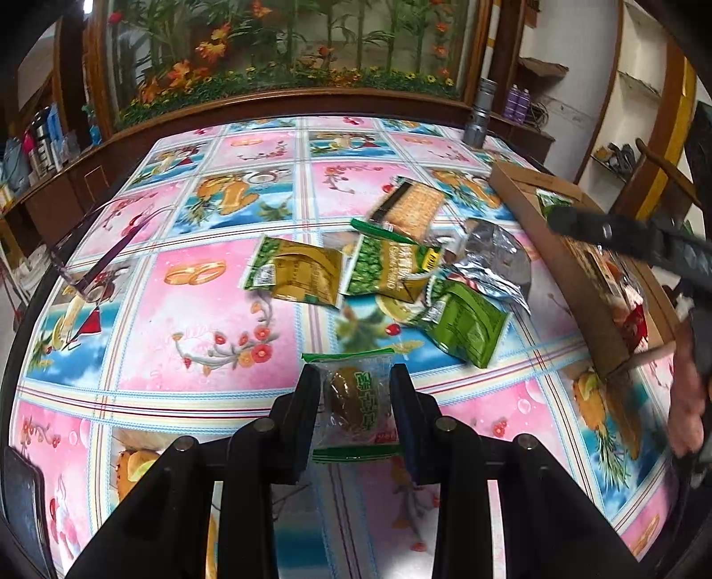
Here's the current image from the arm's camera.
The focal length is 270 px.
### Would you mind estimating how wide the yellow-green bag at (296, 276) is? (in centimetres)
3.8

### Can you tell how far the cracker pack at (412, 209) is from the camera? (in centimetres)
21.7

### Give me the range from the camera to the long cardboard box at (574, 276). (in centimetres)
18.0

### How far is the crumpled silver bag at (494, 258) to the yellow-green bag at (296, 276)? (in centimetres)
14.2

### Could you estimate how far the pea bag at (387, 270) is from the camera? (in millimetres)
168

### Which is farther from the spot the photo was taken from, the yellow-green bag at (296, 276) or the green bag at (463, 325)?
yellow-green bag

